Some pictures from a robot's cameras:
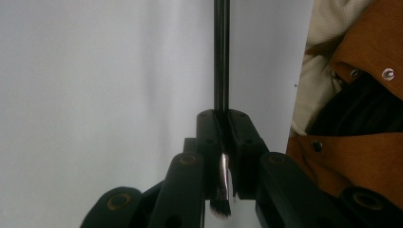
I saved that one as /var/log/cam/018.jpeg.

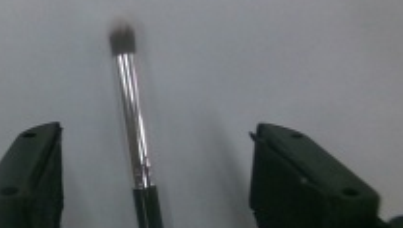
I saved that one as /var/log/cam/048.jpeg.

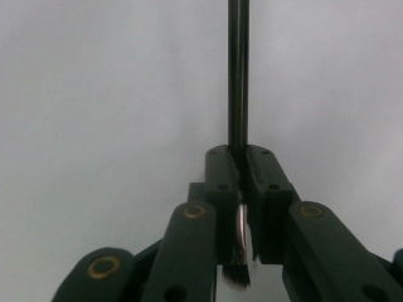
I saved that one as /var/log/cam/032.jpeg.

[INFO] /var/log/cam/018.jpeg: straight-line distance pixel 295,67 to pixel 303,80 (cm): 10.4
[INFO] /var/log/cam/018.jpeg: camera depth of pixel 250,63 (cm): 16.4
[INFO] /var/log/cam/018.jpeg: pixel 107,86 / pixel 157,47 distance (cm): 4.7
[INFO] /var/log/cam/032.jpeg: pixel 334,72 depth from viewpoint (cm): 12.9
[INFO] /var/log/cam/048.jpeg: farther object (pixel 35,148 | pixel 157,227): pixel 157,227
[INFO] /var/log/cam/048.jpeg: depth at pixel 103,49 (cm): 13.3
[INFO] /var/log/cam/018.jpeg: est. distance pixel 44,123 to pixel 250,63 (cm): 16.0
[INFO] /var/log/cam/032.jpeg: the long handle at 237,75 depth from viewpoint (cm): 8.8
